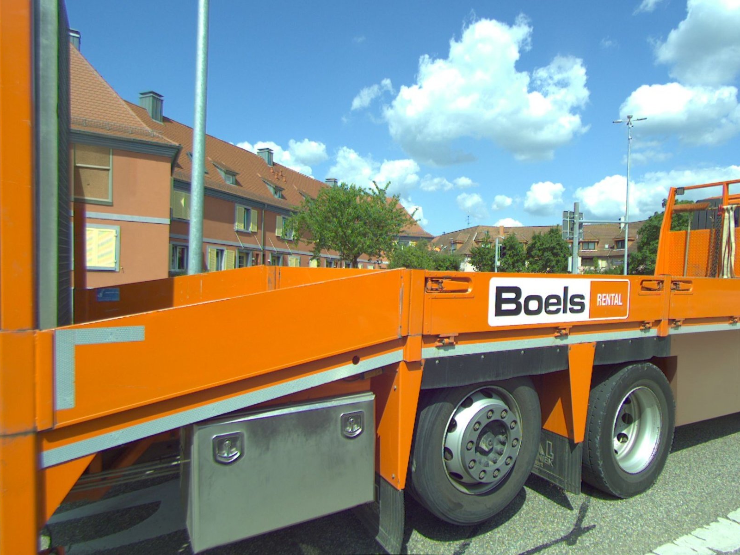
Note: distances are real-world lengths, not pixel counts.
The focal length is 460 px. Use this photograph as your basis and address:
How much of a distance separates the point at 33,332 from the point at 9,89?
1869 mm

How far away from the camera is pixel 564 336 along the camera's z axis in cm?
277

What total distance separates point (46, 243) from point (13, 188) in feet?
5.31

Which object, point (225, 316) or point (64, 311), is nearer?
point (225, 316)

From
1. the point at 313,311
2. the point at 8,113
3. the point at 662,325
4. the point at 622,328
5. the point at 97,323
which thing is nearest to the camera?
the point at 8,113

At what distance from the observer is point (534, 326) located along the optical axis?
2591 millimetres

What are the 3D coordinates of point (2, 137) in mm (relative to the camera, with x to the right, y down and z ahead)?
(-1079, -395, 1402)

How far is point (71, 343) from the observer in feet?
9.88

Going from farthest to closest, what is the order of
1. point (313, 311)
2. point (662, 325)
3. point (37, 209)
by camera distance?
point (662, 325) → point (37, 209) → point (313, 311)

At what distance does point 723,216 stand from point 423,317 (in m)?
6.90

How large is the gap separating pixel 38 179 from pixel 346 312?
2141 mm

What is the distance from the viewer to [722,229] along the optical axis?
6.67 meters

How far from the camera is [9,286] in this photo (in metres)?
1.42

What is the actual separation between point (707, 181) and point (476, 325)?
267 inches

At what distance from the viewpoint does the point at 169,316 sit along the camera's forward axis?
3.73 m

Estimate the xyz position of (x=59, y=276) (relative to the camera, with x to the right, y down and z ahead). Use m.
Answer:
(-2.24, 0.00, 3.42)

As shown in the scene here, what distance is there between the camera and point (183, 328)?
313cm

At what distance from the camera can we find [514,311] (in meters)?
2.46

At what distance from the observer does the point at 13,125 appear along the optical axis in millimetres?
1483

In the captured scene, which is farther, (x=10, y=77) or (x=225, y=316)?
(x=225, y=316)

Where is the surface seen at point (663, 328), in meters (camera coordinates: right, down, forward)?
(2.27, 0.38, 3.41)

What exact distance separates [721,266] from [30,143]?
8.33 metres

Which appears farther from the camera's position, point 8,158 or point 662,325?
point 662,325
